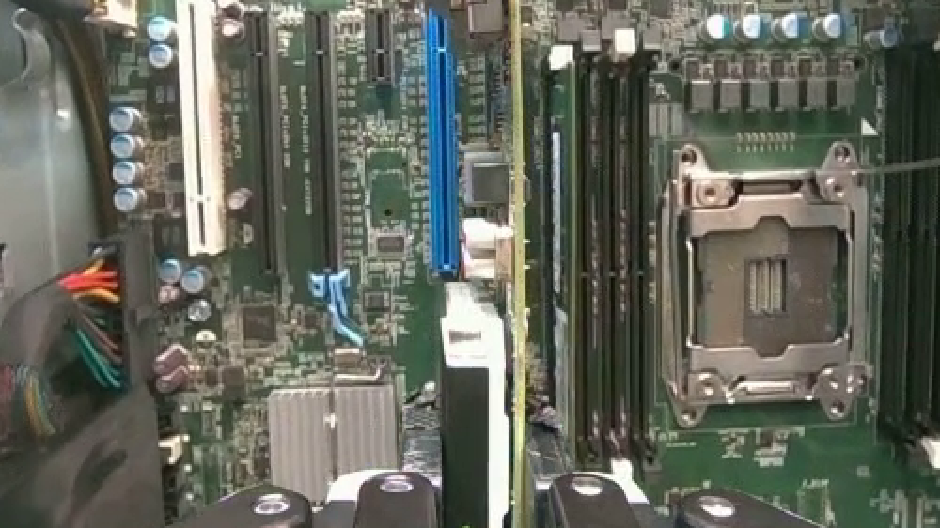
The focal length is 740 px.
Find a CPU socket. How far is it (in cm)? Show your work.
Position in the image: (764, 271)
Edges: (761, 171), (767, 401)
Size in the image = √((767 − 761)² + (401 − 171)²) = 230 px
Actual size ≈ 8.3 cm
Distance from the camera = focal length × actual size ÷ size in the image = 740 × 8.3 ÷ 230 = 26.7 cm
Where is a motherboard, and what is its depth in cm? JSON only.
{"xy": [754, 36], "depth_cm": 25.1}
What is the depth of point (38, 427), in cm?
19.3
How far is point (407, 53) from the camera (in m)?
0.258
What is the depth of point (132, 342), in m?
0.241
